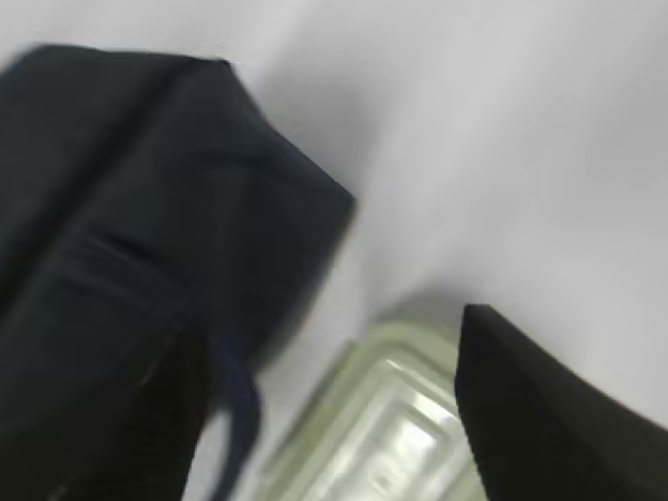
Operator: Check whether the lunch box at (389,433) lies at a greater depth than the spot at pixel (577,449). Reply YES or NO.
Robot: YES
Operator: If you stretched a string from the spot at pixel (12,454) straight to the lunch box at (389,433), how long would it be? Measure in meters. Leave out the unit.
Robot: 0.215
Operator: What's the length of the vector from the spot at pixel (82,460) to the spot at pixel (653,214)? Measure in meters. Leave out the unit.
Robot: 0.301
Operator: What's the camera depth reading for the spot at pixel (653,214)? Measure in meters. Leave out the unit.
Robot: 0.284
